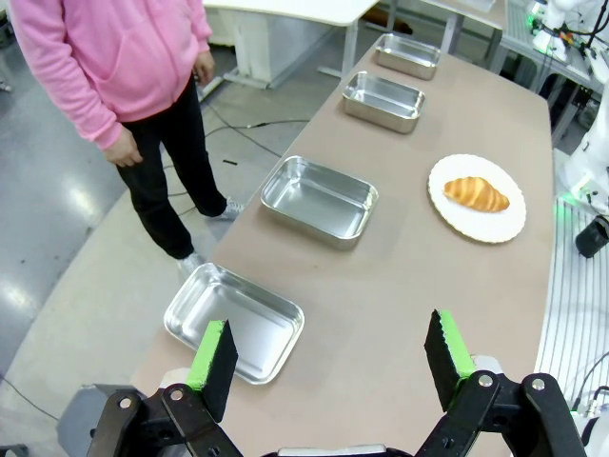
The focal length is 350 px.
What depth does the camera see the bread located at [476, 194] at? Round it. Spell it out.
Twenty-four inches

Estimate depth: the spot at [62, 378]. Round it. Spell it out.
Fifty inches

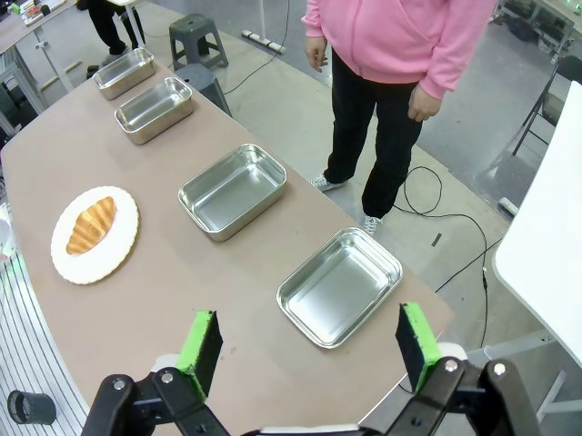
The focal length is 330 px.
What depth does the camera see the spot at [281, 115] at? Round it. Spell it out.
Eighty inches

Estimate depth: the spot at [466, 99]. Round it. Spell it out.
Eighty-three inches

